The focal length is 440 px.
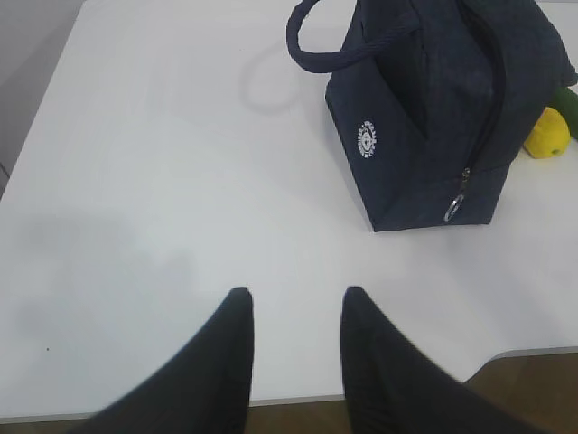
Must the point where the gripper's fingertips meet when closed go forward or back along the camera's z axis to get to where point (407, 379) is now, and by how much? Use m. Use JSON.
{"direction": "back", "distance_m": 0.045}

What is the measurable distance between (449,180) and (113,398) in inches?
11.82

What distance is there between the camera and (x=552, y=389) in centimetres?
34.4

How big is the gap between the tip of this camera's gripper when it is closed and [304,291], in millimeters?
265

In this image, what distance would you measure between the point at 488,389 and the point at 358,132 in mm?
241

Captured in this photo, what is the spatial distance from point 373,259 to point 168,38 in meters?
0.399

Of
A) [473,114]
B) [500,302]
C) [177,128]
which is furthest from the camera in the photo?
[177,128]

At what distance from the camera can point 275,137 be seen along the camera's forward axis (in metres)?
0.491

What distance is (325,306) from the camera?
0.374 meters

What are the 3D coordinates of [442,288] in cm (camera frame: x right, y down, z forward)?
(13.4, 7.5, 38.9)

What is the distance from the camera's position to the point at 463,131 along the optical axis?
0.319 metres

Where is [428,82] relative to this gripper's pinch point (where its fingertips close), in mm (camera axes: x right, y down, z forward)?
(92, -117, 185)

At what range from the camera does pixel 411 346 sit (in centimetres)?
8.6

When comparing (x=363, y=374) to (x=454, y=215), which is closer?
(x=363, y=374)

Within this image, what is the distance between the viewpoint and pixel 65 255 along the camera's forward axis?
389mm

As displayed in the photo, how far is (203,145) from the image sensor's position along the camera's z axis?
0.477m

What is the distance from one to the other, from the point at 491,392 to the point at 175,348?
0.244 metres

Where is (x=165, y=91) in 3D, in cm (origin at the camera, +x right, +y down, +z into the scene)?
(-14.5, -13.0, 52.3)

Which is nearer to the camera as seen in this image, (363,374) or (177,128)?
(363,374)

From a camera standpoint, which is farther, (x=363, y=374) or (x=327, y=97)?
(x=327, y=97)

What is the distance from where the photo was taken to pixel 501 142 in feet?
1.097

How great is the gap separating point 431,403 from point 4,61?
33.14 inches

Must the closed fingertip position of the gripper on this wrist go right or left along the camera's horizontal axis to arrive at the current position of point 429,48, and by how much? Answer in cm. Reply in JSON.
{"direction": "right", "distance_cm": 9.2}

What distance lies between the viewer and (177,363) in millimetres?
81

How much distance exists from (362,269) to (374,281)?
1.5 centimetres

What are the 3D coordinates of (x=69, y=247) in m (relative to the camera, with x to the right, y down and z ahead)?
(-0.193, 0.040, 0.394)

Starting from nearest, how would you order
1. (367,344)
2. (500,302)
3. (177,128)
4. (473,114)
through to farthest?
(367,344) → (473,114) → (500,302) → (177,128)
